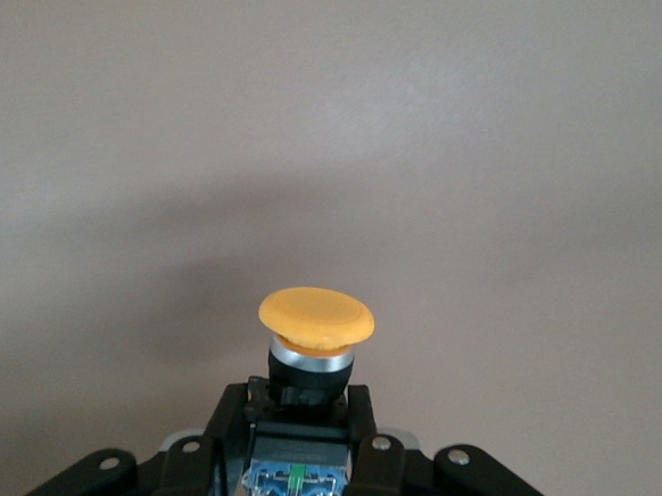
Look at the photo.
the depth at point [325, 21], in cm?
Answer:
33.2
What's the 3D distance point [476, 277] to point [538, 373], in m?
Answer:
0.113
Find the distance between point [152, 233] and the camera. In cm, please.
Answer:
36.2
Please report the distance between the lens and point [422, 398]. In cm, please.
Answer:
40.3
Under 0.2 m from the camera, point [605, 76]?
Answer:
no
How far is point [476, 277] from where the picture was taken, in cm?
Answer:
38.1
